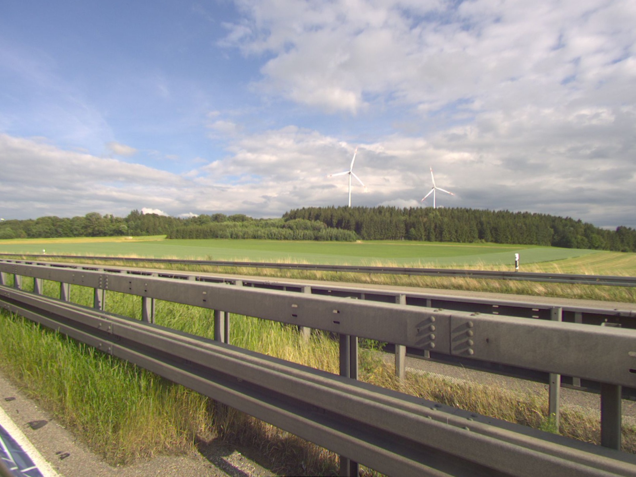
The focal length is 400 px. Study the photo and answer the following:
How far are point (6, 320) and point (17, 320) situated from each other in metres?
0.58

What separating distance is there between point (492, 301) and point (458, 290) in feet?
11.5

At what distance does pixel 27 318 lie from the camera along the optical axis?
18.6 ft

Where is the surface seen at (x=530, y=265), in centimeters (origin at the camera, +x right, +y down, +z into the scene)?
(805, 98, 1516)

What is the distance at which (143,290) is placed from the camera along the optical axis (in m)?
15.3

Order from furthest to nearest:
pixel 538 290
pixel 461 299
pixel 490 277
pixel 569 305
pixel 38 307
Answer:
pixel 490 277 → pixel 538 290 → pixel 461 299 → pixel 569 305 → pixel 38 307

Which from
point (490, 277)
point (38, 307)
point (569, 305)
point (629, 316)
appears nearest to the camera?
point (38, 307)

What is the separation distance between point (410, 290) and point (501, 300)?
141 inches

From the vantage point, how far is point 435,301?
1188cm

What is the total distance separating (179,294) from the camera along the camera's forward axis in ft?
46.1

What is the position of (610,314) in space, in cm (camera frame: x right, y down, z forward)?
(686, 173, 945)

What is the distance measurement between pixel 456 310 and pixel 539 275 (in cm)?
566

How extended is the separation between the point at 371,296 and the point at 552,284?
21.6 ft

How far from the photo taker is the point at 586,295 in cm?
1280

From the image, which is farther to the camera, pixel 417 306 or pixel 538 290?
pixel 538 290

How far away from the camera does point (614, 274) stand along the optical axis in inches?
522

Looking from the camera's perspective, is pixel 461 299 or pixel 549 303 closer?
pixel 549 303

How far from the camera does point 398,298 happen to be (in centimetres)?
1246

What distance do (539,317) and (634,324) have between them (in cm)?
170

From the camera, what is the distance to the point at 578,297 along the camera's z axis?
12843 millimetres

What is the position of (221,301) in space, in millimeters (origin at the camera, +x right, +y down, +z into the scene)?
(-2911, 1841, 11876)

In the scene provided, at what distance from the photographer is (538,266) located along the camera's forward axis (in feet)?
50.0

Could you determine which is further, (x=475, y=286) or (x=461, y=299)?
(x=475, y=286)
